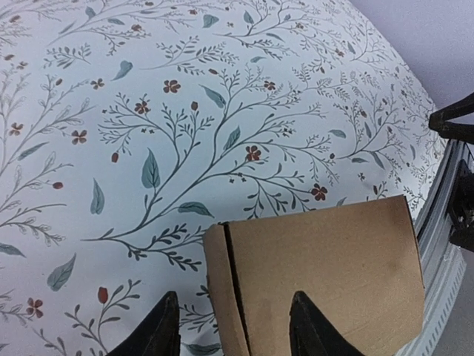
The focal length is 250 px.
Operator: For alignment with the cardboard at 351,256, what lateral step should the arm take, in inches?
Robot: Right: 3.1 in.
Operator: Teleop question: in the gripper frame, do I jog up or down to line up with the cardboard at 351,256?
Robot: Down.
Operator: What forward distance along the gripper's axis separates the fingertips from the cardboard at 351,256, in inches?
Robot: 2.2 in.
